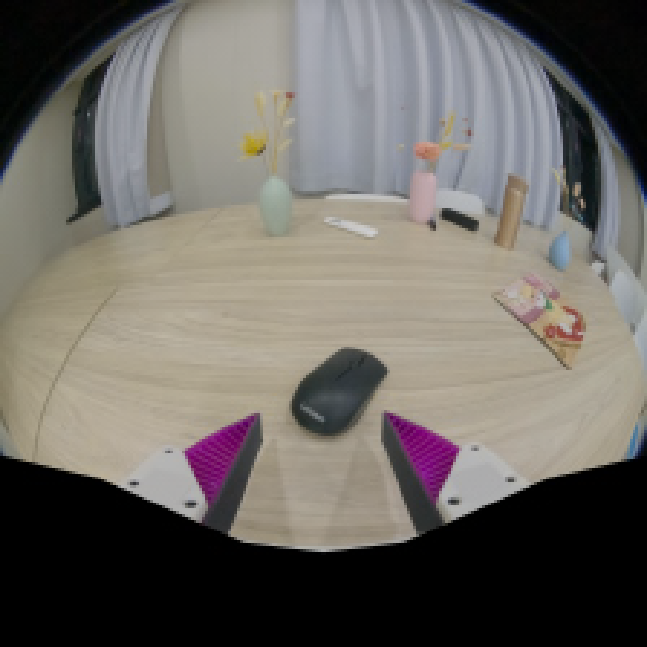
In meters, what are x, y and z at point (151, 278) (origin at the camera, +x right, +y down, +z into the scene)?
(-0.352, -0.090, 0.424)

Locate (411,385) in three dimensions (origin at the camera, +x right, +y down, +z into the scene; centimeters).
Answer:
(9.2, 6.6, 25.0)

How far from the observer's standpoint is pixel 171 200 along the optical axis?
3.461 ft

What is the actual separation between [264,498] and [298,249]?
426 millimetres

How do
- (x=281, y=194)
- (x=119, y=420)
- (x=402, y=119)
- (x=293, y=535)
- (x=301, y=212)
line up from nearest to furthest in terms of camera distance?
(x=293, y=535), (x=119, y=420), (x=281, y=194), (x=301, y=212), (x=402, y=119)

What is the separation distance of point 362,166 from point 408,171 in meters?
0.221

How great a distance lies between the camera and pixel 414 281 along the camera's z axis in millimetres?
399

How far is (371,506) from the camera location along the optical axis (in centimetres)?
16.0

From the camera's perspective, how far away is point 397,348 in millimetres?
290

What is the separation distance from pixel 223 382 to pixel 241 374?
2.2 cm

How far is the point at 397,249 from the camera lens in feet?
1.592

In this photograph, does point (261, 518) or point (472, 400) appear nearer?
point (261, 518)

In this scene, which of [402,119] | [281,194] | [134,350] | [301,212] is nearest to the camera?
[134,350]

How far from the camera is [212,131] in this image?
0.862 metres

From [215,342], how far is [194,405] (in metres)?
0.093

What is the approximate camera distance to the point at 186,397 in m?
0.235

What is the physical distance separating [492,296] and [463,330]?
0.442 ft

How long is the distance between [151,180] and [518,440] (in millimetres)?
1462

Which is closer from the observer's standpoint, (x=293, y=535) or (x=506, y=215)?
(x=293, y=535)

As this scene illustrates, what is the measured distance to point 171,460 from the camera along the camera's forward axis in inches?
3.25

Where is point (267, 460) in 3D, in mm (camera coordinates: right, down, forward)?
(-49, 120, 192)

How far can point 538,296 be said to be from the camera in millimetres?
375

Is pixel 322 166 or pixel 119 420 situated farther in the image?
pixel 322 166
